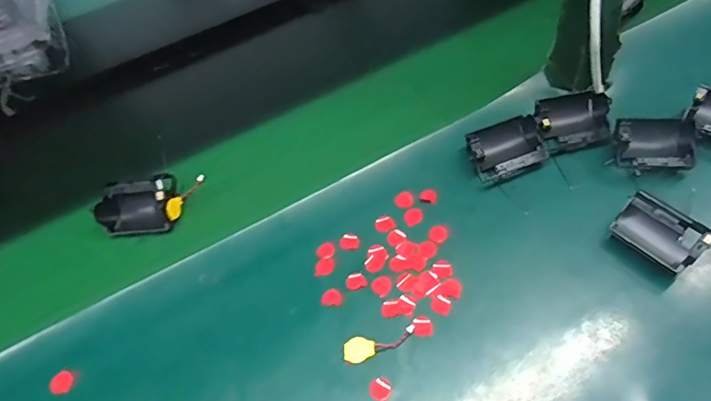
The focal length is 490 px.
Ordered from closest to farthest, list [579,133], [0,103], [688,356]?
[688,356]
[579,133]
[0,103]

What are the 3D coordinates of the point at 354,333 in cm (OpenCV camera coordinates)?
(0.0, 11.0, 40.8)

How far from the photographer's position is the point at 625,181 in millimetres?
440

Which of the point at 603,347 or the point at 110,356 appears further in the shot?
the point at 110,356

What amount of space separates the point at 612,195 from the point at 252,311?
343mm

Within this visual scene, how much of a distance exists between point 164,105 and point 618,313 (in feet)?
2.150

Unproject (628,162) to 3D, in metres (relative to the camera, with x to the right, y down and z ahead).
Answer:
(0.264, -0.037, 0.449)

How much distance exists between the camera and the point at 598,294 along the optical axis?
0.399 m

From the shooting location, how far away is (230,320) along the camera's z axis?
0.428 m

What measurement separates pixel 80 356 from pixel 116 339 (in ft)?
0.100

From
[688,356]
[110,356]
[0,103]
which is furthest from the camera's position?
[0,103]

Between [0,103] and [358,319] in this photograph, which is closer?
[358,319]

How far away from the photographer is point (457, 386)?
37.5 centimetres

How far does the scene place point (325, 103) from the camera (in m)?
0.559

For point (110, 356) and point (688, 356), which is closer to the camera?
point (688, 356)

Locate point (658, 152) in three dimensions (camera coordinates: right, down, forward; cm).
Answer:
(30.0, -4.7, 45.6)

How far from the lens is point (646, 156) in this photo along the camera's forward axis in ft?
1.507

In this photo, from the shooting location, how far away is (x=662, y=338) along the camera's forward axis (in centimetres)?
37.5

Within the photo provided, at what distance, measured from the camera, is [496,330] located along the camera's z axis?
1.295ft

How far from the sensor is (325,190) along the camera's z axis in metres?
0.490

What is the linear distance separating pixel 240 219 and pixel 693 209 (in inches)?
18.09

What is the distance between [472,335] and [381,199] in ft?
0.510

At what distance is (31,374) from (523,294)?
0.412m
